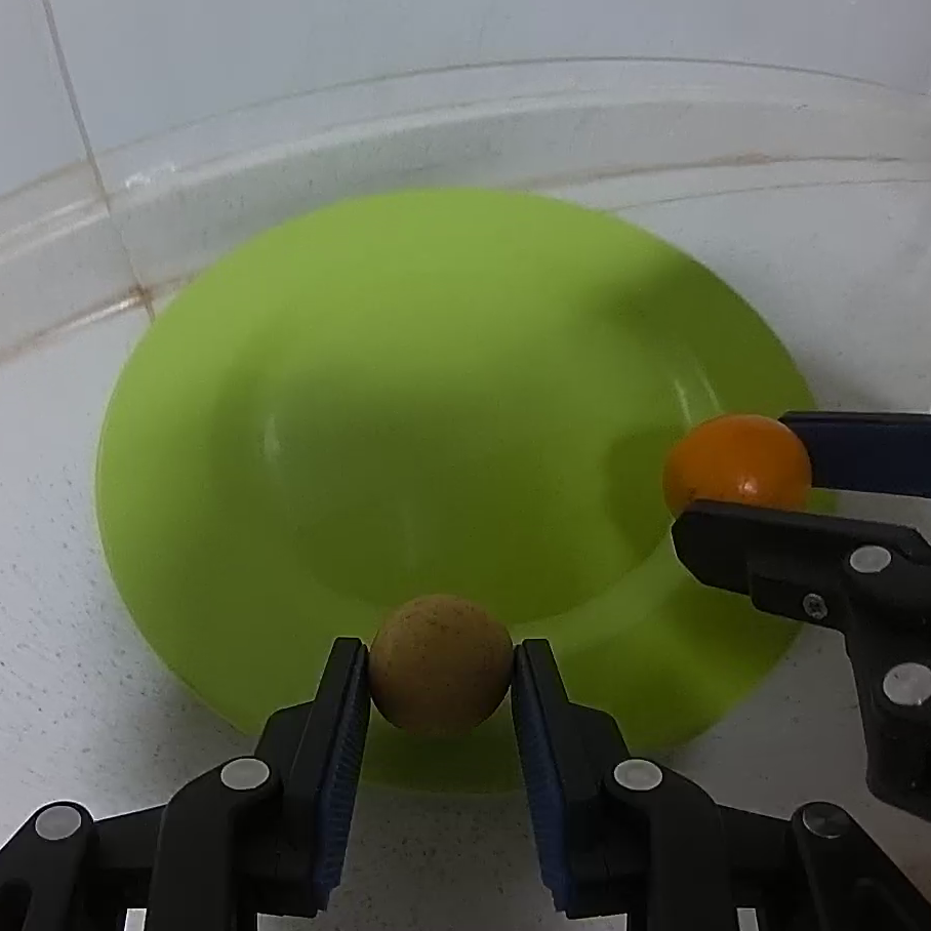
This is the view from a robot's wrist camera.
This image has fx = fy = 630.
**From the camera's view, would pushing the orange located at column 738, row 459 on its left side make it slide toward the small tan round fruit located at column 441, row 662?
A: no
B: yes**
A: no

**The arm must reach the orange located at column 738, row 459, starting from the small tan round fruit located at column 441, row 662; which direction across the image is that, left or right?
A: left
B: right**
B: right

